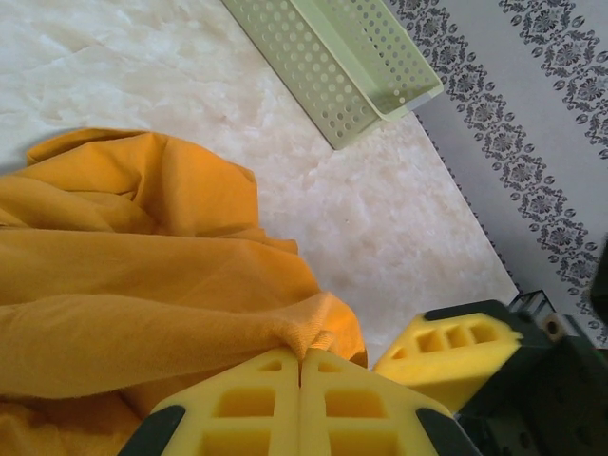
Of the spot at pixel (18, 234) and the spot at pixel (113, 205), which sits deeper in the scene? The spot at pixel (113, 205).
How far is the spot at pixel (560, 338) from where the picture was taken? Around 15.8 cm.
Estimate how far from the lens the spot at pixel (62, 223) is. Around 21.3 cm.
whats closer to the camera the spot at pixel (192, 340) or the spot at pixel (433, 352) The spot at pixel (192, 340).
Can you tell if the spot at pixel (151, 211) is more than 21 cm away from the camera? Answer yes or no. Yes.
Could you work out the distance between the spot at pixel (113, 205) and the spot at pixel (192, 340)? Around 17.6 cm.
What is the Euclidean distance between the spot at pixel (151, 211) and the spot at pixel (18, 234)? Around 9.3 cm.
